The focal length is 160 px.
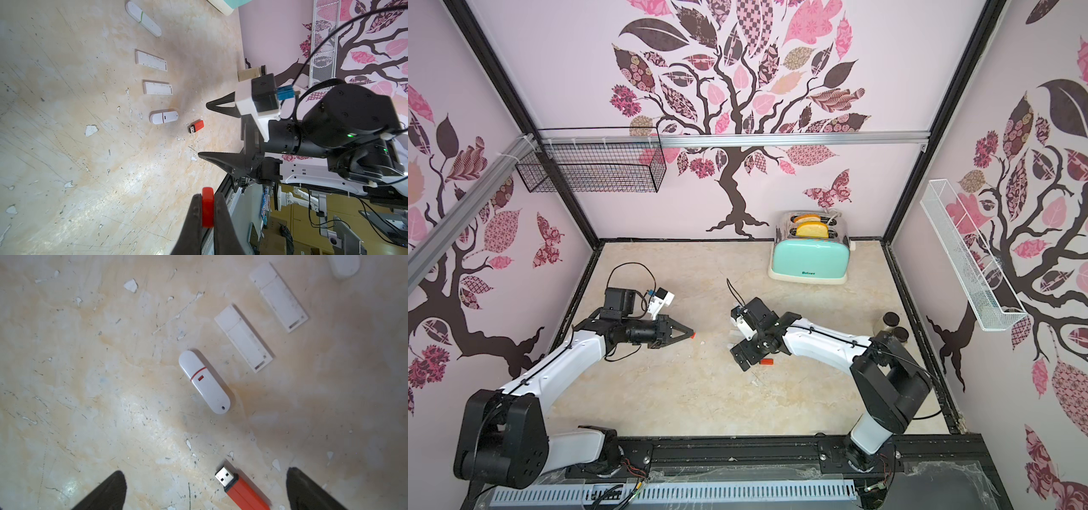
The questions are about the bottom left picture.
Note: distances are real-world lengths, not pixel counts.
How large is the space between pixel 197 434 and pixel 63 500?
154 millimetres

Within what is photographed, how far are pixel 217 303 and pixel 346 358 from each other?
11.5 centimetres

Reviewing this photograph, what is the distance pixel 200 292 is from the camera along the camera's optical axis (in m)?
0.148

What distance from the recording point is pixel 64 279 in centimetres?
16.5

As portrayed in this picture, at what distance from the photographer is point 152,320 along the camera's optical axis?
153mm

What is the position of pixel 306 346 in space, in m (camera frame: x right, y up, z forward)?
(0.086, 0.028, 0.137)

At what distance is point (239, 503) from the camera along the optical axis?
13.8 cm

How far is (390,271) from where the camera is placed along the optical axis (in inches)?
5.07

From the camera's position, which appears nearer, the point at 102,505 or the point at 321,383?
the point at 102,505

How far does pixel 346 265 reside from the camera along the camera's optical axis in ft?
0.418

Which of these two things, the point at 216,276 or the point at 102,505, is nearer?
the point at 102,505

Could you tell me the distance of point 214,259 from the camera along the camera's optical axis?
0.479 feet

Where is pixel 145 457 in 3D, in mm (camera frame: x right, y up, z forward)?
(-55, -66, 156)

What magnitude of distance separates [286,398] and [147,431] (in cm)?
12.8

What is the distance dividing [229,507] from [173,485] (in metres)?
0.054

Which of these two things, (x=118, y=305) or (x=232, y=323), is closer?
(x=232, y=323)

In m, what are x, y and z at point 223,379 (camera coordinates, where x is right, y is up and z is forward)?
(0.017, 0.002, 0.146)

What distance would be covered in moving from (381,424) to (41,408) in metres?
0.312

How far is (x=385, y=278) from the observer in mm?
129

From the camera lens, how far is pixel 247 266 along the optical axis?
142mm

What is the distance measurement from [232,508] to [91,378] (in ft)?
0.577
